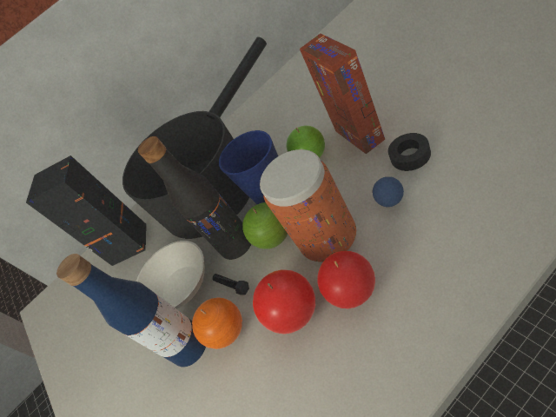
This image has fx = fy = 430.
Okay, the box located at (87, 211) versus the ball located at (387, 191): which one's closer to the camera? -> ball
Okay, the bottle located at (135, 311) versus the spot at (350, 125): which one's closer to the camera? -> bottle located at (135, 311)
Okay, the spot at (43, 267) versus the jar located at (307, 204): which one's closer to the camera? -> jar located at (307, 204)
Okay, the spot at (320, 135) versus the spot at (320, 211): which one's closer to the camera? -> spot at (320, 211)
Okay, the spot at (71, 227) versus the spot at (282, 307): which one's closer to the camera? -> spot at (282, 307)
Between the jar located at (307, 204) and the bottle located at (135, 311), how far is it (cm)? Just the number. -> 23.6
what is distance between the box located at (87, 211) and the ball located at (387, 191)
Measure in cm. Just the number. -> 46.8
